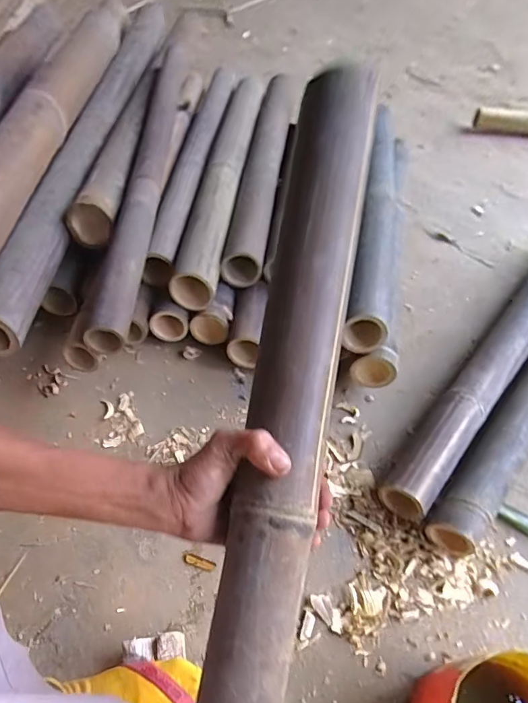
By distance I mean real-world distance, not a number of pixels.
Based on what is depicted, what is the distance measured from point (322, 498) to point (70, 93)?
0.83 m

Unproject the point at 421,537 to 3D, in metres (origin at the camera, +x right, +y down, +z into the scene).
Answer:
(0.189, 0.232, 0.558)

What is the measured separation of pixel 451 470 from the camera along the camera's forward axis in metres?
0.58

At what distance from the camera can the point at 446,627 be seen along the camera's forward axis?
19.69 inches

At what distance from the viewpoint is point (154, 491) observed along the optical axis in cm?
31.4

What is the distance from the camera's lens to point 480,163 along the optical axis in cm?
110.9

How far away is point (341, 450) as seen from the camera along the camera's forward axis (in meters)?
0.63

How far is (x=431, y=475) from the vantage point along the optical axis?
0.56 meters

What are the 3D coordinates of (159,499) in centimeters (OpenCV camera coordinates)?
(-7.6, 10.9, 31.3)

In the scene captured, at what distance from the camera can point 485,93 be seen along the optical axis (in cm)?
131.1

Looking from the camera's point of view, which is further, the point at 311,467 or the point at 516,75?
the point at 516,75

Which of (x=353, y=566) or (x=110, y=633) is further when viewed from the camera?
(x=353, y=566)

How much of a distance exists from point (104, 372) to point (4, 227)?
0.23m

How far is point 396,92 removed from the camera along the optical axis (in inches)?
49.60

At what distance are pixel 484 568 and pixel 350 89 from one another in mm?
513

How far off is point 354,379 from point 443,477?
17.4 cm

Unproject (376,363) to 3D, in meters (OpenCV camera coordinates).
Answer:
(0.144, 0.028, 0.651)

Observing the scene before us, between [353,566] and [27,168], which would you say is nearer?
[353,566]

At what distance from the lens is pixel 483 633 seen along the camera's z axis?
50.0cm

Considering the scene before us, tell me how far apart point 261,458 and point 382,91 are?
114.4cm

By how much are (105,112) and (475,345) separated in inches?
28.83

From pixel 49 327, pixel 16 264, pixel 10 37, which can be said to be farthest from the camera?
pixel 10 37

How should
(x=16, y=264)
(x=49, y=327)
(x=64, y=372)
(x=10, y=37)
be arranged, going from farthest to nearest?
(x=10, y=37), (x=49, y=327), (x=64, y=372), (x=16, y=264)
